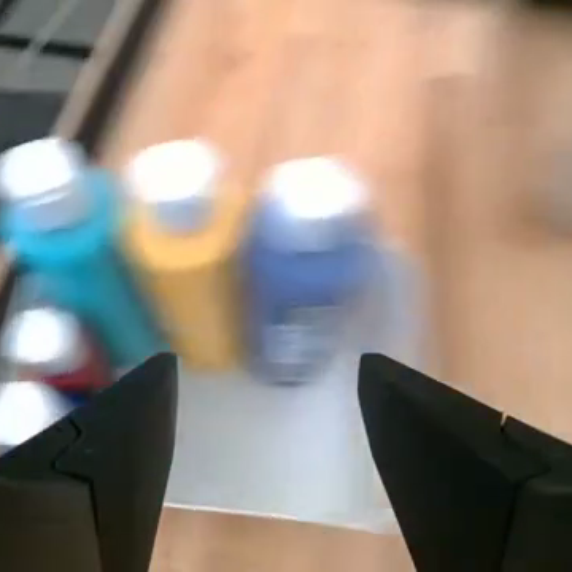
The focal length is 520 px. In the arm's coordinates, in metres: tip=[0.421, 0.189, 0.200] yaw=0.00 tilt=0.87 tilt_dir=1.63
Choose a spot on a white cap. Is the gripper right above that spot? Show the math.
White cap: at (173, 169)
Where the gripper would land: (271, 504)
Gap right in the picture ~ -0.030 m
Gap up in the picture ~ 0.087 m
Picture right, in the arm's axes = (cos(yaw), sin(yaw)) = (cos(0.00), sin(0.00)) = (1.000, 0.000)
Picture up, in the arm's axes = (-sin(yaw), cos(yaw)) = (0.000, 1.000)
Move = gap right * picture right + gap up * picture up = -0.030 * (1.000, 0.000) + 0.087 * (0.000, 1.000) = (-0.030, 0.087) m
Target = tip + move = (0.421, 0.189) + (-0.030, 0.087) = (0.391, 0.276) m
Distance to move = sqrt((-0.030)**2 + 0.087**2) = 0.092 m
Lined up (within 0.02 m)? 0.092 >= 0.02, so no
